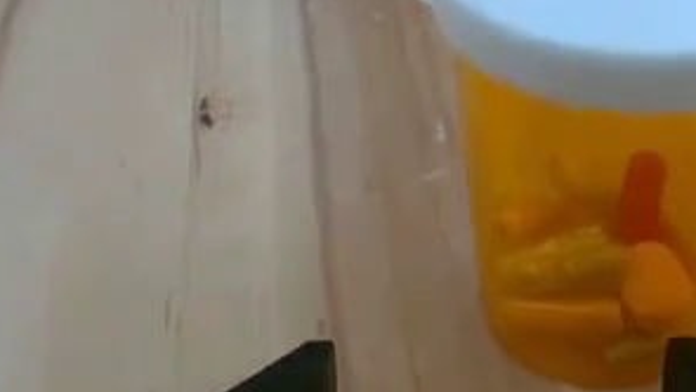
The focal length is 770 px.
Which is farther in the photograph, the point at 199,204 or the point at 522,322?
the point at 199,204

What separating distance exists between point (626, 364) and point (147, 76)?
0.131 m

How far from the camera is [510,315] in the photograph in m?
0.111

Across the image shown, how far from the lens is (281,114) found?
17.1 centimetres

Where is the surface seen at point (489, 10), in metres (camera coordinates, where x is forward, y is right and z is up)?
(0.072, 0.013, 0.017)

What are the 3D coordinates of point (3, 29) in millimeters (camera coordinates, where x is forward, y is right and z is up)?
(214, -89, 43)

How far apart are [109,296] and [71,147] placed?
46 mm

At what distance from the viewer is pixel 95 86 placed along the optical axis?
189mm

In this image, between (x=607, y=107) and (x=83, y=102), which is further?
(x=83, y=102)

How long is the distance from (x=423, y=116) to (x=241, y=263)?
0.050 metres

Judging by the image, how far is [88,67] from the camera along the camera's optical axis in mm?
195

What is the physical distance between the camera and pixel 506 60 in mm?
72

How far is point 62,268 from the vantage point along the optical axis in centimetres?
15.0

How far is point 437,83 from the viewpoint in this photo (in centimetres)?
16.9

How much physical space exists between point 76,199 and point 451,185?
77 millimetres

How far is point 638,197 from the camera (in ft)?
0.262

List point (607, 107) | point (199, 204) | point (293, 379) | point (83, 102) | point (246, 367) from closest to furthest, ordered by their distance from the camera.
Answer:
point (607, 107), point (293, 379), point (246, 367), point (199, 204), point (83, 102)

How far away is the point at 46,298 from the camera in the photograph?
14.6 cm

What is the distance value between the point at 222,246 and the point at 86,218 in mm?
31

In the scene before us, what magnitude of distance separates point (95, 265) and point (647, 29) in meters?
0.115

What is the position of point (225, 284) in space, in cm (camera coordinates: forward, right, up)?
(14.0, -2.2, -1.6)

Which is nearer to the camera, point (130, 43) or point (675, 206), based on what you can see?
point (675, 206)

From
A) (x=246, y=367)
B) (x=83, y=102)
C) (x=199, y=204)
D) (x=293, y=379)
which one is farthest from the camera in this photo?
(x=83, y=102)
